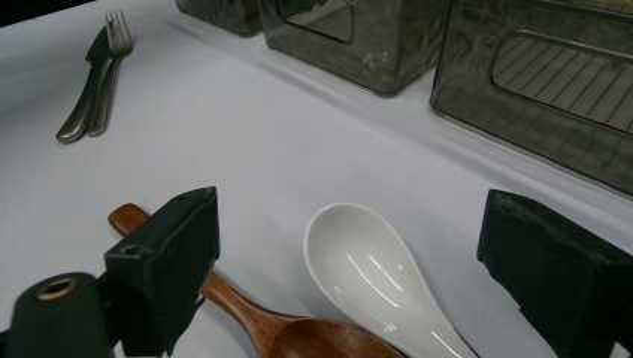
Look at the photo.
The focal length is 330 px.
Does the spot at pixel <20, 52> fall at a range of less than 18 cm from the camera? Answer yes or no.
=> No
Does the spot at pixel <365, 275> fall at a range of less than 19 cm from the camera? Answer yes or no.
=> Yes
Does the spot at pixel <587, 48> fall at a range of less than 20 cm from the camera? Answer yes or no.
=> Yes
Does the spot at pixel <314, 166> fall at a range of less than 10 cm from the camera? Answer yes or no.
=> No
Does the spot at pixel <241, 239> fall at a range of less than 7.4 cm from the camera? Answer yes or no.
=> No
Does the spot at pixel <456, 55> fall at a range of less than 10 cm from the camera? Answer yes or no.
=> No
